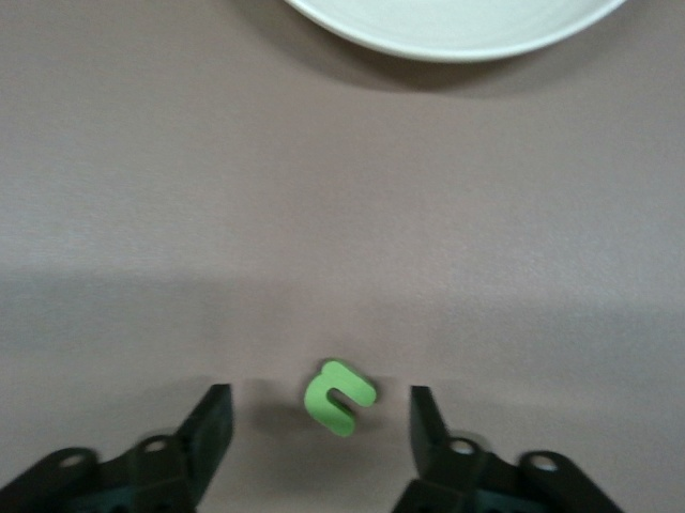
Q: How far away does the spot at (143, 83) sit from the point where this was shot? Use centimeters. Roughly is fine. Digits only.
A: 17
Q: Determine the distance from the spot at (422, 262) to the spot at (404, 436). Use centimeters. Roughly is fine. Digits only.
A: 7
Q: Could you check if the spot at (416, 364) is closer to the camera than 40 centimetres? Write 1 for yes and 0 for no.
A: 1
